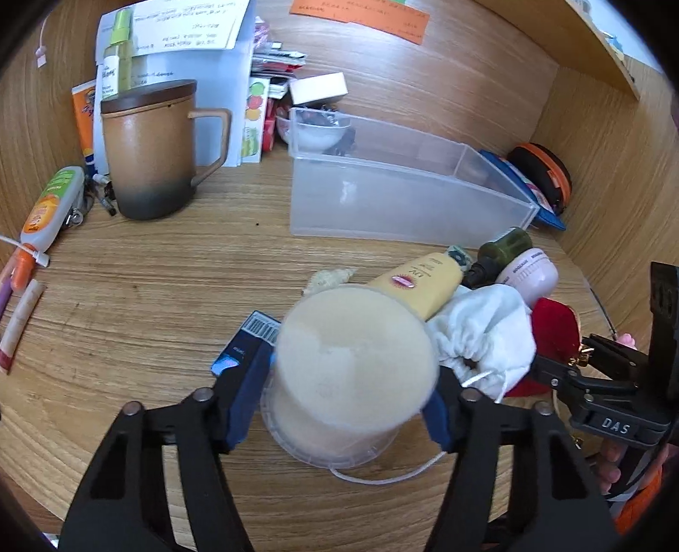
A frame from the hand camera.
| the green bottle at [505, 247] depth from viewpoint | 20.9 cm |
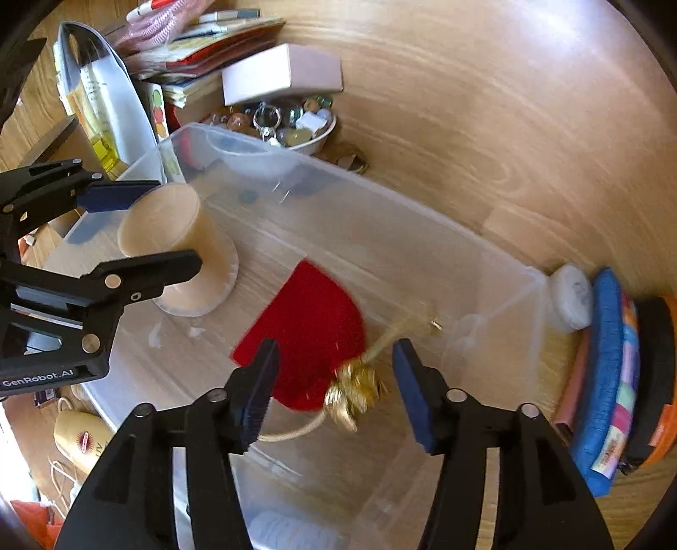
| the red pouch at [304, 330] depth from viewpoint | 14.5 cm |
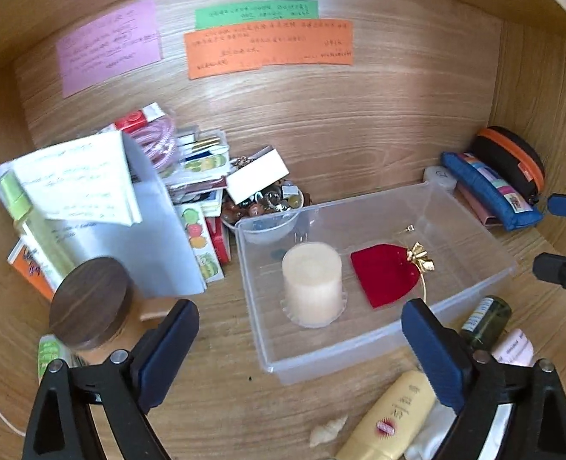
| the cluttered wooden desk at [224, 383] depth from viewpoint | 21.3 cm |
